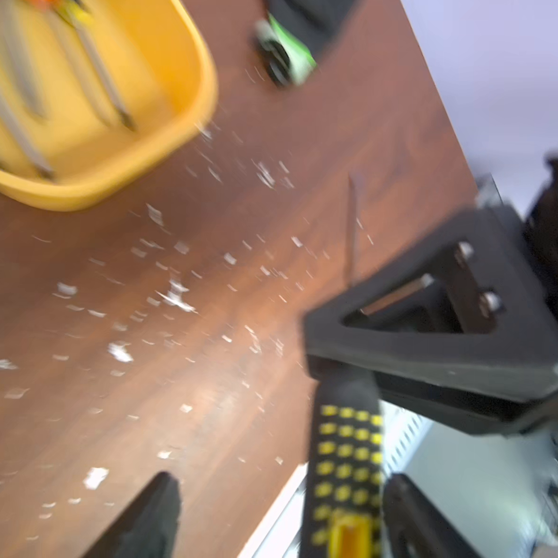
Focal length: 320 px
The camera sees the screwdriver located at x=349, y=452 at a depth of 0.10 m.
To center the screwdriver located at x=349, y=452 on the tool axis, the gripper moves 0.02 m to the right and 0.00 m up.
